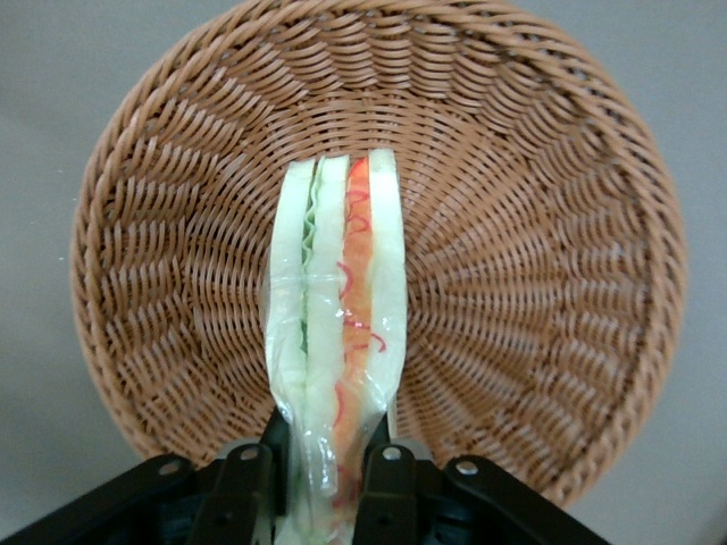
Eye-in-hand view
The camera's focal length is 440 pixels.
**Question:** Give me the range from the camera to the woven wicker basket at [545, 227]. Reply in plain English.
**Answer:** The woven wicker basket at [545, 227] appears at a camera distance of 241 millimetres.

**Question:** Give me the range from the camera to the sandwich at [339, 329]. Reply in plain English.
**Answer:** The sandwich at [339, 329] appears at a camera distance of 146 millimetres.

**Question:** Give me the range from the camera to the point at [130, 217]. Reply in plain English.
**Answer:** The point at [130, 217] appears at a camera distance of 221 millimetres.

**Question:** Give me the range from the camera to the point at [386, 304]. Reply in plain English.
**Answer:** The point at [386, 304] appears at a camera distance of 150 millimetres.

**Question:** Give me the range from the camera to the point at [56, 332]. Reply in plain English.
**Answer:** The point at [56, 332] appears at a camera distance of 280 millimetres.

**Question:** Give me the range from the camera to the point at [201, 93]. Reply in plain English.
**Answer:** The point at [201, 93] appears at a camera distance of 202 millimetres.

